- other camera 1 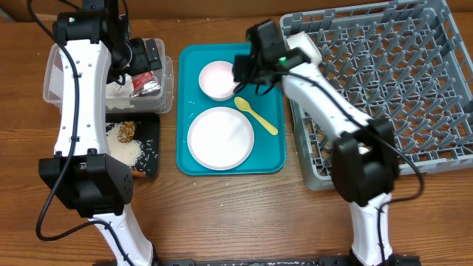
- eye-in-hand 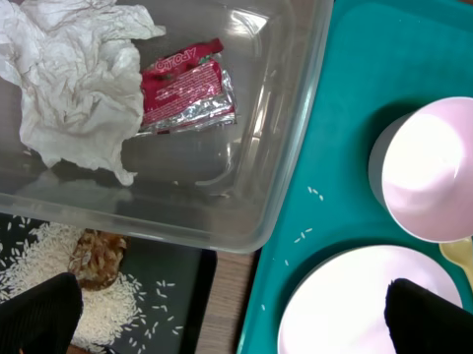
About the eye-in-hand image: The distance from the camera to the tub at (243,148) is 286 mm.
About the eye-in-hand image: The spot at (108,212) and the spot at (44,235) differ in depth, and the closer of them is the spot at (108,212).
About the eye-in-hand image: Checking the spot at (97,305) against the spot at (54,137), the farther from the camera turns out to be the spot at (97,305).
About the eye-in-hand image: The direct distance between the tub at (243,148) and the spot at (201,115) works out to 53 mm.
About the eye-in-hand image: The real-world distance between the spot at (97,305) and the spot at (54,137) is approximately 162 mm.
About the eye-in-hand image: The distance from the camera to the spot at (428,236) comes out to 280 mm.
